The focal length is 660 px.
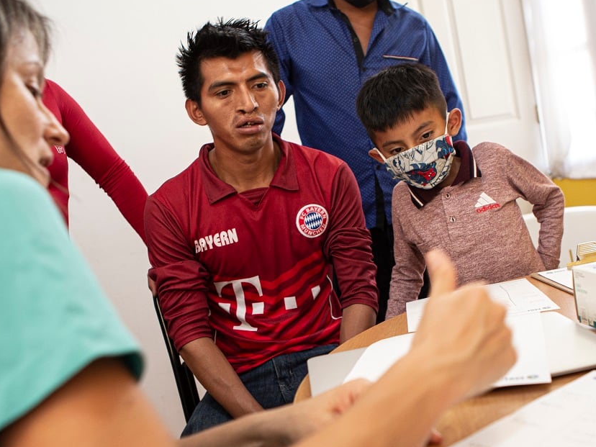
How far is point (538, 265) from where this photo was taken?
157 centimetres

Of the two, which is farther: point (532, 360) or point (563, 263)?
point (563, 263)

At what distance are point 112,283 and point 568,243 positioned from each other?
1.93m

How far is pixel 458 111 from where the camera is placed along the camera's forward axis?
1.80 m

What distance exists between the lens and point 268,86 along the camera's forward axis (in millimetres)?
1799

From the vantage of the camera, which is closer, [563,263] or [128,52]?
[563,263]

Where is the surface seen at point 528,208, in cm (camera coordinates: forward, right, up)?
(332, 118, 8)

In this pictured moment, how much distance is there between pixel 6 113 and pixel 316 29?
1839 mm

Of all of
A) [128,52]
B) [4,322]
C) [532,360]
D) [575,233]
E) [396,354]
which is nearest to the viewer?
[4,322]

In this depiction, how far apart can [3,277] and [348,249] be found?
54.7 inches

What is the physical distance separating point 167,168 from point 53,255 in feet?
8.77

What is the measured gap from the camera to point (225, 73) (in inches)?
69.5

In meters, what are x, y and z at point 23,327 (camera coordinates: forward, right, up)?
(0.39, -0.16, -0.06)

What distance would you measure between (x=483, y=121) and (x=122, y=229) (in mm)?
1906

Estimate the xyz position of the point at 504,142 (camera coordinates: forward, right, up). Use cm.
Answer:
(346, 110, 42)

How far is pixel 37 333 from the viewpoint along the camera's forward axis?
388 millimetres

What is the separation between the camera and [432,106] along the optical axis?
164cm

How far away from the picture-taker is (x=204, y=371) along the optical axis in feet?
5.03

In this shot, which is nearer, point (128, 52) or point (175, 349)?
point (175, 349)

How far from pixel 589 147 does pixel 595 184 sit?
7.1 inches

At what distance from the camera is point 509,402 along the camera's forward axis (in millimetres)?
675

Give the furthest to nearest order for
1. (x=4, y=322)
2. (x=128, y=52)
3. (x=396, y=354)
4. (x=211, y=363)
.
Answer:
1. (x=128, y=52)
2. (x=211, y=363)
3. (x=396, y=354)
4. (x=4, y=322)

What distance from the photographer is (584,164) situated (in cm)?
319
